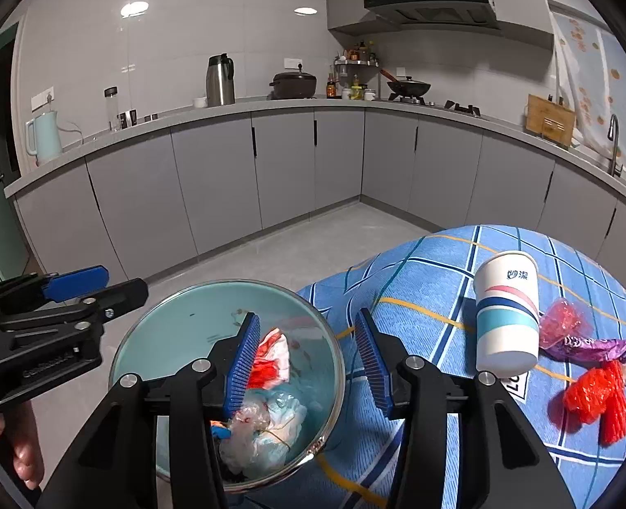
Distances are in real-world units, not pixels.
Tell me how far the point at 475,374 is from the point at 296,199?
1434 millimetres

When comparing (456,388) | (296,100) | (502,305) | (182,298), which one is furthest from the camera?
(296,100)

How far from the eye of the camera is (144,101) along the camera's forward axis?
1067 millimetres

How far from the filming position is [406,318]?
209 mm

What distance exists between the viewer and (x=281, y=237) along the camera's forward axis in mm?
1508

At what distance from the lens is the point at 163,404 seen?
0.196 ft

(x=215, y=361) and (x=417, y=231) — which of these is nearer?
(x=215, y=361)

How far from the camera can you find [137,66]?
90.7cm

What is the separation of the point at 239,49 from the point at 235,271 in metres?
1.50

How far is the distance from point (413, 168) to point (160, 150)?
55.20 inches

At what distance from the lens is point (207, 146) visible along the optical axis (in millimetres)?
995

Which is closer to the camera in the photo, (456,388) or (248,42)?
(456,388)

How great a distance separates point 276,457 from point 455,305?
26.5cm

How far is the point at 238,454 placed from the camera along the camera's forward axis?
0.678 feet

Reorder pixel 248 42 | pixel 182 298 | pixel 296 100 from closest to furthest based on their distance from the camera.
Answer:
pixel 182 298 < pixel 296 100 < pixel 248 42

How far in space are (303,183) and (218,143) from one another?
1.923 feet

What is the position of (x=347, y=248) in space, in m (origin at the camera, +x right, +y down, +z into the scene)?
(0.191, -0.034, 1.415)

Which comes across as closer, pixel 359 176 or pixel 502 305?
pixel 502 305

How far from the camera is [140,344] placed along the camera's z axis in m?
0.21

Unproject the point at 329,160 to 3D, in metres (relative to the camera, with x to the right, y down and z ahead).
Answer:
(0.109, -0.588, 1.520)

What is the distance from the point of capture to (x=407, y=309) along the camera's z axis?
8.51 inches

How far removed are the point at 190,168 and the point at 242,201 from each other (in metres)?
0.34

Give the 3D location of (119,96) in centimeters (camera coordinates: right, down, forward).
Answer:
(-112.8, -92.9, 93.5)
